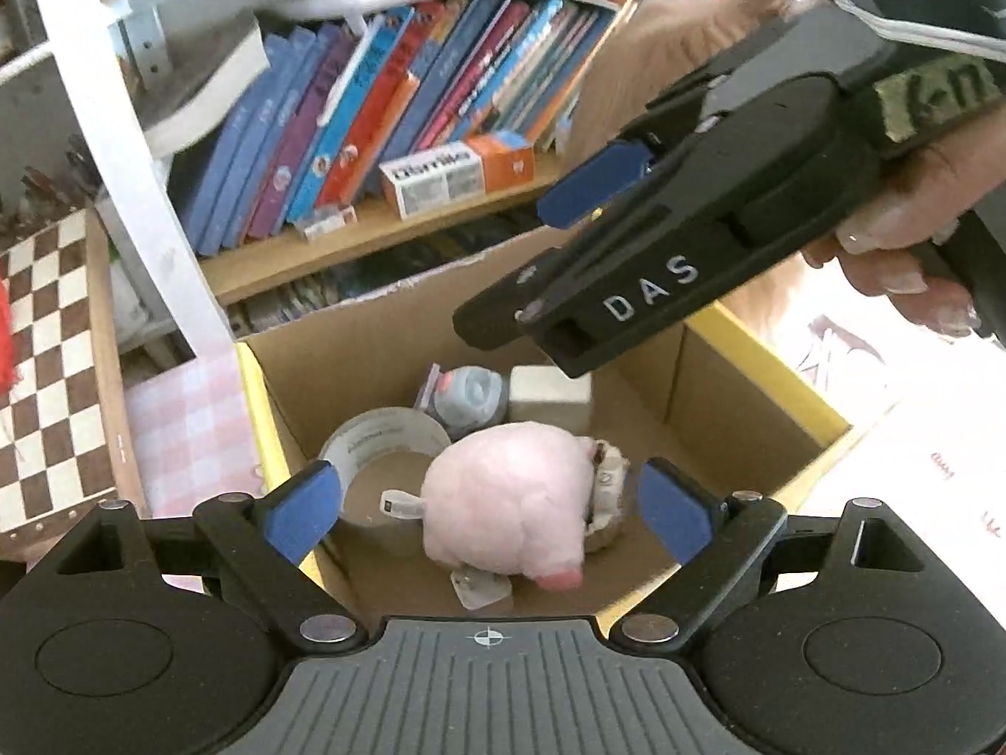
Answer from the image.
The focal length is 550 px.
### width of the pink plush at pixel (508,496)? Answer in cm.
The physical width of the pink plush at pixel (508,496) comes out to 7.7 centimeters.

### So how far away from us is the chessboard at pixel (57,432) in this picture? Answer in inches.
From where the picture was taken, the chessboard at pixel (57,432) is about 11.6 inches away.

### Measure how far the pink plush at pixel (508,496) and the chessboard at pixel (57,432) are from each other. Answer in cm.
The direct distance between the pink plush at pixel (508,496) and the chessboard at pixel (57,432) works out to 32.2 centimeters.

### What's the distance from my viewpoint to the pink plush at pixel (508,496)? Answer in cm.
The estimated depth of the pink plush at pixel (508,496) from the camera is 22.6 centimeters.

